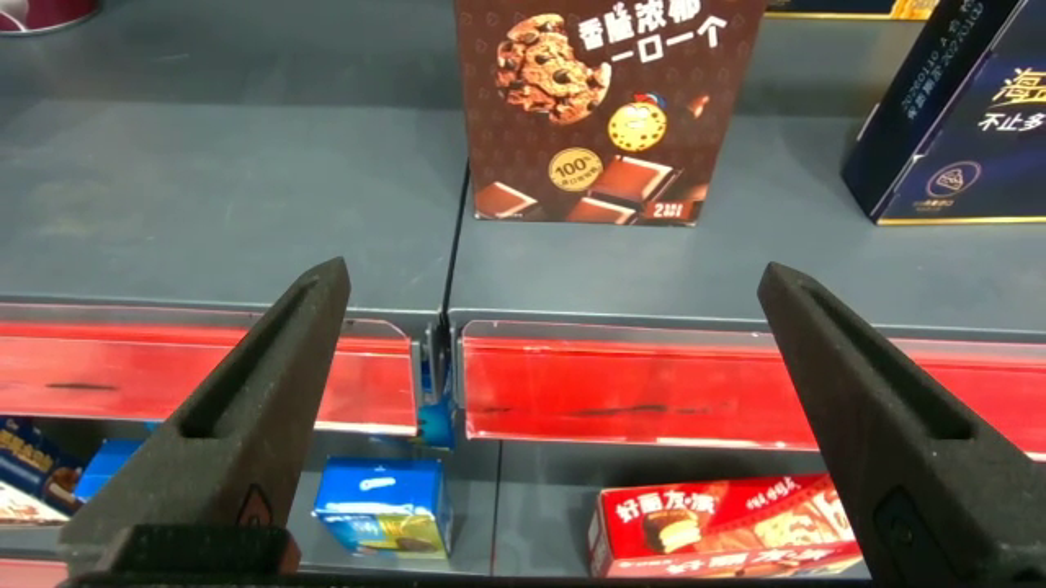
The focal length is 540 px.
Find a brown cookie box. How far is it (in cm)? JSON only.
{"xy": [608, 106], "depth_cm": 18.5}
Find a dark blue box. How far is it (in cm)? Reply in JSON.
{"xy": [956, 106], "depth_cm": 18.2}
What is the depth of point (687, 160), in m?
0.198
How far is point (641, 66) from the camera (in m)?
0.175
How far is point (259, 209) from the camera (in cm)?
22.9
